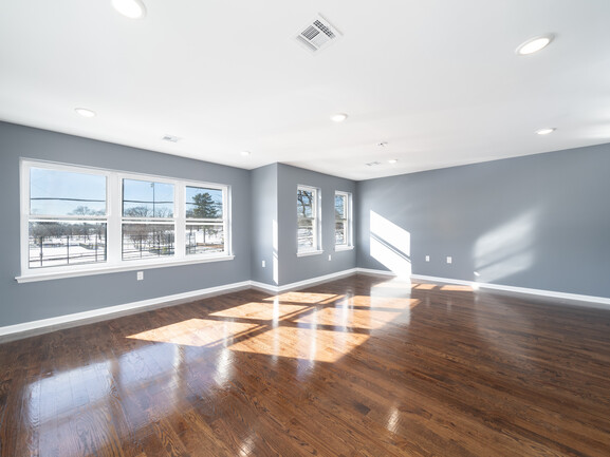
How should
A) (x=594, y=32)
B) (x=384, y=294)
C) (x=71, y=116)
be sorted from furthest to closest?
1. (x=384, y=294)
2. (x=71, y=116)
3. (x=594, y=32)

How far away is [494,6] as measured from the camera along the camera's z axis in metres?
1.49

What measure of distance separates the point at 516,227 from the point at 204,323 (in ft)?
18.1

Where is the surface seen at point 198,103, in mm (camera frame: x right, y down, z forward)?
(-1075, -1245, 2504)

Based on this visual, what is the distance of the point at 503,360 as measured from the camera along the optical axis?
7.99 feet

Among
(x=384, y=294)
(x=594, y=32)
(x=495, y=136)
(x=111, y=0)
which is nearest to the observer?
(x=111, y=0)

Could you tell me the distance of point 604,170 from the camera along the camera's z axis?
4156 mm

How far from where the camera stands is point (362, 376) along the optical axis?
2146 millimetres

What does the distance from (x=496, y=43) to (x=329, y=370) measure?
2714mm

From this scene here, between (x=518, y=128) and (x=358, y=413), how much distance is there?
12.4ft

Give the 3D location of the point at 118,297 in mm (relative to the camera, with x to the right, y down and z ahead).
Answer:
(-2681, 984, 3543)

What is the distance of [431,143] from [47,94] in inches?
179

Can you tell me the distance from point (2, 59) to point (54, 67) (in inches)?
12.0

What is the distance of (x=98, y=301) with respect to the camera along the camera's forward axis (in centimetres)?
336

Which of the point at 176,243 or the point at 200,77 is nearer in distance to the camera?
the point at 200,77

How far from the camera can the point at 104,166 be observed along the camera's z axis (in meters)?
3.44

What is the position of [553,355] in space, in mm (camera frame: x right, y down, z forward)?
(2351, 1206, 2565)

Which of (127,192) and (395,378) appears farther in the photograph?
(127,192)

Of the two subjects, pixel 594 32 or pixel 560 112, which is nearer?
pixel 594 32

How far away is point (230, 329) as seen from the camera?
3.02 metres

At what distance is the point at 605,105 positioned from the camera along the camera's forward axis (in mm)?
2769

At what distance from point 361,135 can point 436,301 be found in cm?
291

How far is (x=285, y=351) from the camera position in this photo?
252cm
